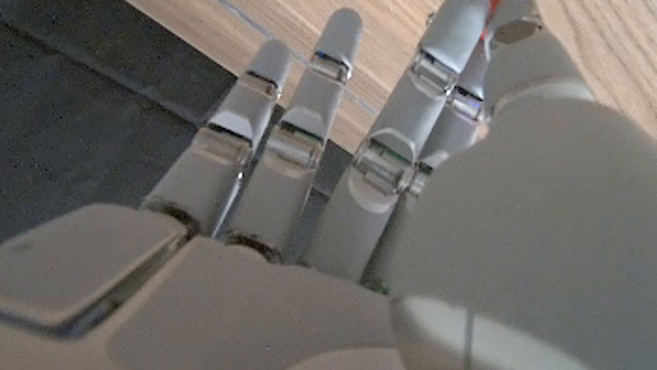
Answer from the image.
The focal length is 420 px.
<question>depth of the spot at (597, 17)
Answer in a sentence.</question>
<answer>I'd say 181 mm.</answer>
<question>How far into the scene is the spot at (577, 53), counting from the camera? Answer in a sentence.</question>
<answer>It's 209 mm away.</answer>
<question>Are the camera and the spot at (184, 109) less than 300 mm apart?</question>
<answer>No.</answer>
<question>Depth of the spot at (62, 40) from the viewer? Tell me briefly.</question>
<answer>Approximately 608 mm.</answer>
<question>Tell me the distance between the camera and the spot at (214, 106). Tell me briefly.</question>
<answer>670 mm, roughly.</answer>
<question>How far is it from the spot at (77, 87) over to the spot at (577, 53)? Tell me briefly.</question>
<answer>Estimated: 633 mm.</answer>
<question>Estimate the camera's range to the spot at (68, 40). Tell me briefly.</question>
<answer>Maybe 609 mm.</answer>
